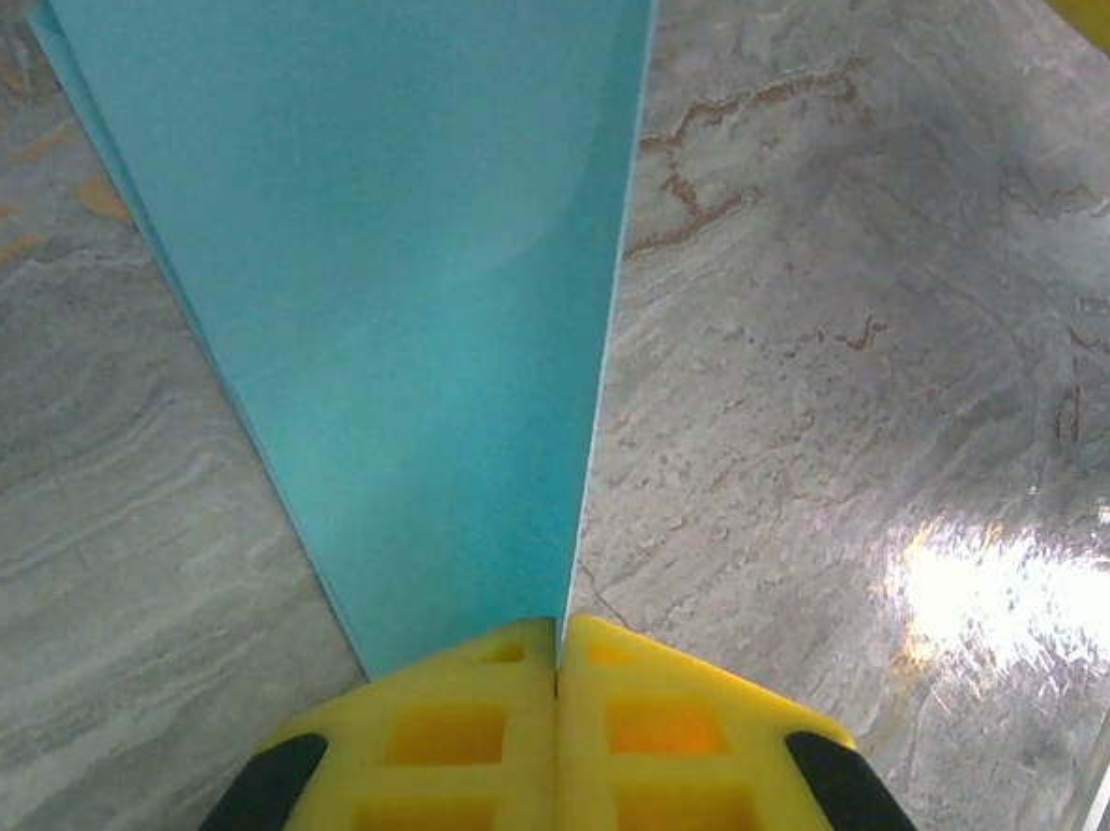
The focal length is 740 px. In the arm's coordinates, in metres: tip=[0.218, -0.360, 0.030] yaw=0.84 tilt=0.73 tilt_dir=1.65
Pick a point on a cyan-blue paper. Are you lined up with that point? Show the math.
Cyan-blue paper: at (364, 137)
Spot straight below the gripper: (499, 632)
Error right in the picture: about -0.022 m
Error up in the picture: about 0.066 m
Picture right, in the arm's axes = (cos(yaw), sin(yaw)) = (cos(0.84), sin(0.84)) = (0.667, 0.745)
Picture up, in the arm's axes = (-sin(yaw), cos(yaw)) = (-0.745, 0.667)
Move = error right * picture right + error up * picture up = -0.022 * (0.667, 0.745) + 0.066 * (-0.745, 0.667) = (-0.064, 0.028) m
Target = tip + move = (0.218, -0.360) + (-0.064, 0.028) = (0.154, -0.332) m
Distance to move = sqrt((-0.064)^2 + 0.028^2) = 0.070 m
Lined up (within 0.02 m)? 0.070 >= 0.02, so no
